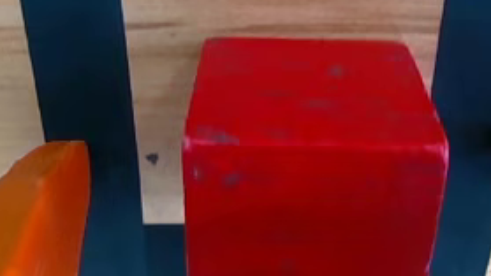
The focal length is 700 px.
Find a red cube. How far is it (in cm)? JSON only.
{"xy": [314, 136], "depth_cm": 10.2}
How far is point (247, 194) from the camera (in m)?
0.104
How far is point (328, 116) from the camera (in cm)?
10.7
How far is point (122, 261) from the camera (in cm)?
16.6
